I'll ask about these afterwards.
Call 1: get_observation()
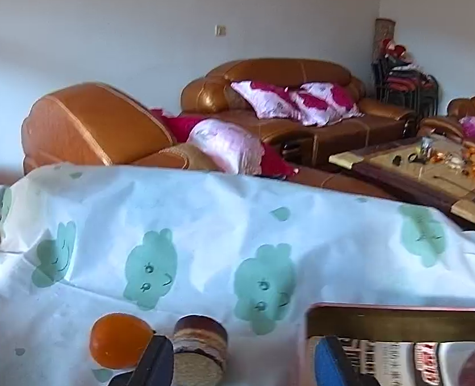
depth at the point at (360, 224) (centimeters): 24
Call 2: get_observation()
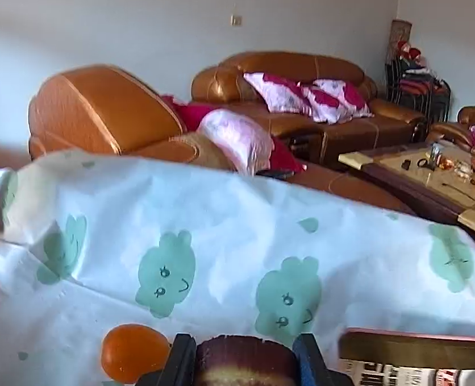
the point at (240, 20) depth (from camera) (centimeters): 265
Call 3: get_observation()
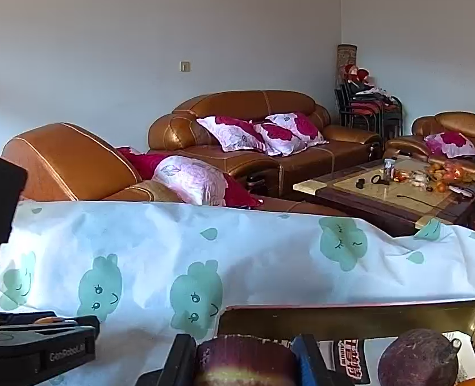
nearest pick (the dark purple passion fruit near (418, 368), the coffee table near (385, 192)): dark purple passion fruit
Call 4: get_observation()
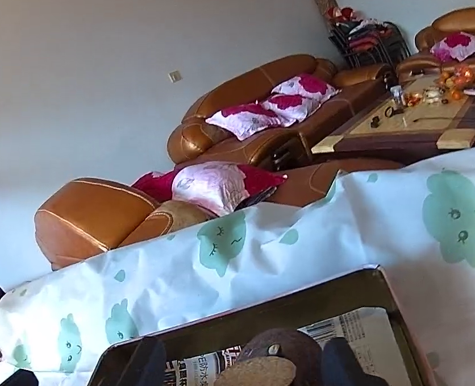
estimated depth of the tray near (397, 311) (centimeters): 16
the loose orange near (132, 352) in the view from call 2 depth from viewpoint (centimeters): 17
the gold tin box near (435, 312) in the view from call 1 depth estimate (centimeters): 17
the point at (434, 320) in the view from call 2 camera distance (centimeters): 20
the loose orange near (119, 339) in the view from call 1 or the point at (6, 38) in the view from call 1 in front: loose orange near (119, 339) in the view from call 1
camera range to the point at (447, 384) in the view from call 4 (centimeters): 13
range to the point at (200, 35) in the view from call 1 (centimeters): 259
